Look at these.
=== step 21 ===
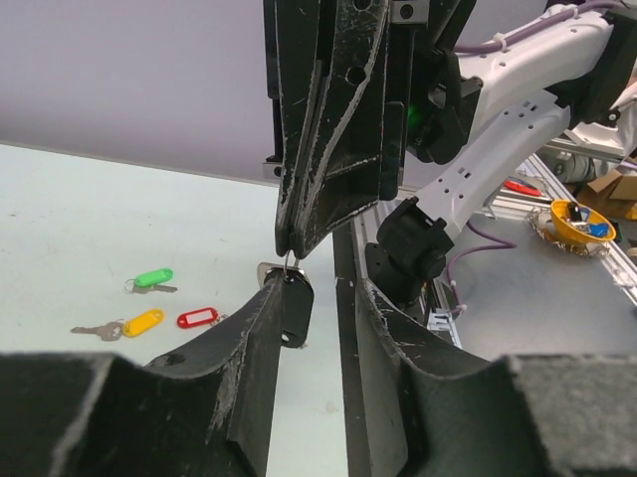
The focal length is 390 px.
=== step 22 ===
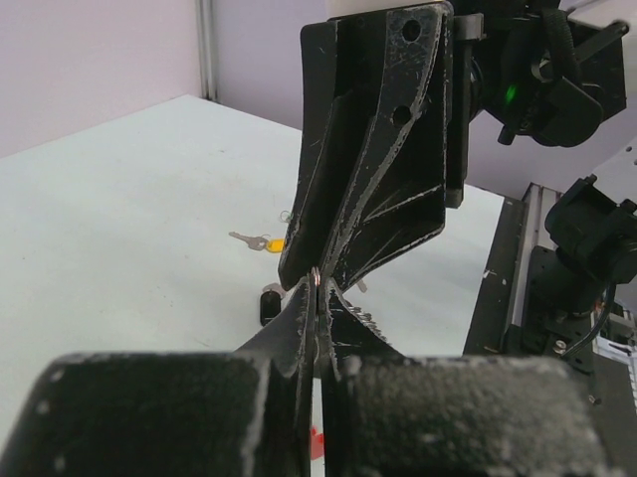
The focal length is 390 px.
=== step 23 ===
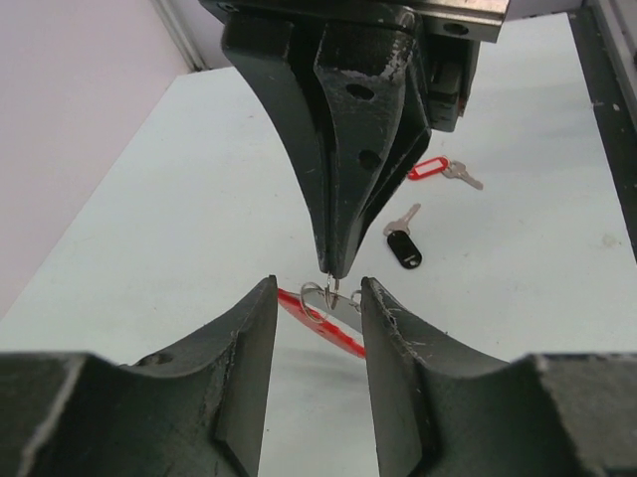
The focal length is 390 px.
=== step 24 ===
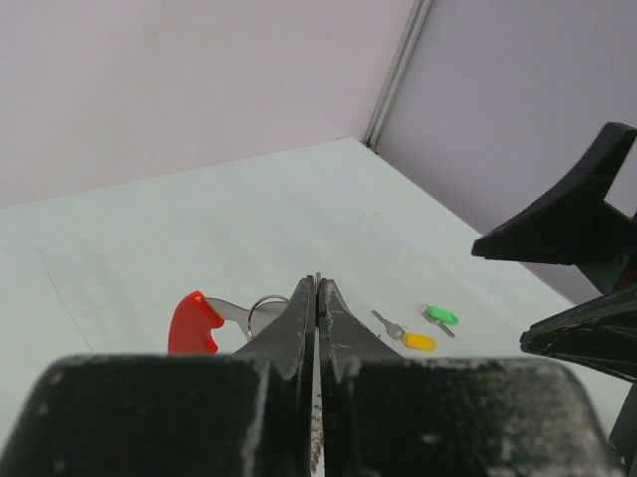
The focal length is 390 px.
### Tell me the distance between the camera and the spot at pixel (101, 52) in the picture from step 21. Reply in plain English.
Measured from the camera, the spot at pixel (101, 52) in the picture from step 21 is 63.4 centimetres away.

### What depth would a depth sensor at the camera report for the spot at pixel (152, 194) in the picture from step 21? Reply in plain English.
Looking through the camera, the spot at pixel (152, 194) in the picture from step 21 is about 63.5 centimetres away.

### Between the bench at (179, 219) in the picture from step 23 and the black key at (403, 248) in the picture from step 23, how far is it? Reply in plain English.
In the real scene, the black key at (403, 248) in the picture from step 23 and the bench at (179, 219) in the picture from step 23 are separated by 30.6 centimetres, point to point.

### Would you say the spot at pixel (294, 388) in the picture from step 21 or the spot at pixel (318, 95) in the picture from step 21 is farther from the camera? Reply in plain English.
Ranking the spot at pixel (294, 388) in the picture from step 21 and the spot at pixel (318, 95) in the picture from step 21 by depth, the farther comes out as the spot at pixel (294, 388) in the picture from step 21.

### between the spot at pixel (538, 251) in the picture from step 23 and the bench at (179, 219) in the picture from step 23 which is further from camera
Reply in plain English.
In terms of distance to the camera, between the spot at pixel (538, 251) in the picture from step 23 and the bench at (179, 219) in the picture from step 23 the larger belongs to the bench at (179, 219) in the picture from step 23.

